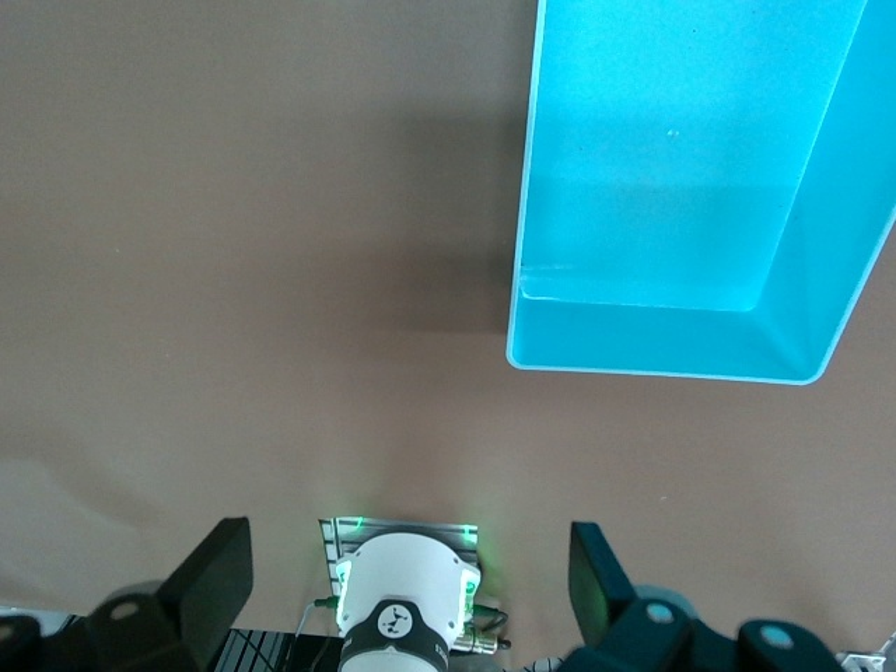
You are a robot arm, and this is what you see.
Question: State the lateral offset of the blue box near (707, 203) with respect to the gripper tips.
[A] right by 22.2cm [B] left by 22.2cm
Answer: [A] right by 22.2cm

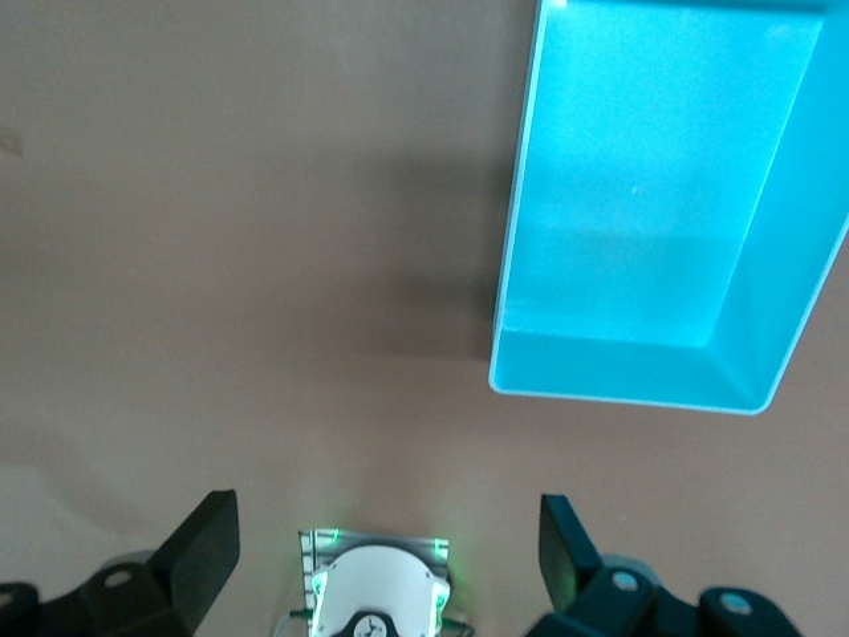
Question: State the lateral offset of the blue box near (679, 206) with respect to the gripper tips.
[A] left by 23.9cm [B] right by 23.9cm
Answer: [B] right by 23.9cm

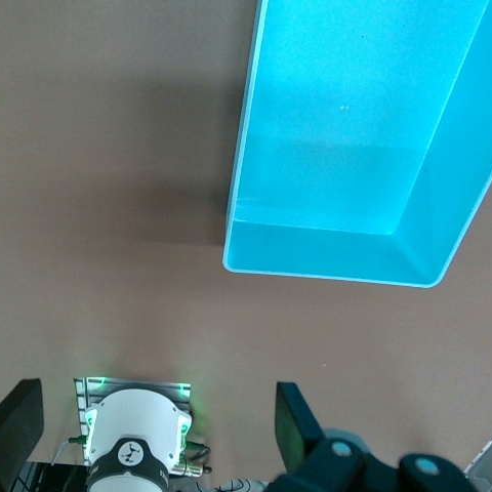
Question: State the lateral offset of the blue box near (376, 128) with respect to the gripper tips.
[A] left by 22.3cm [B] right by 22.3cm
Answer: [B] right by 22.3cm

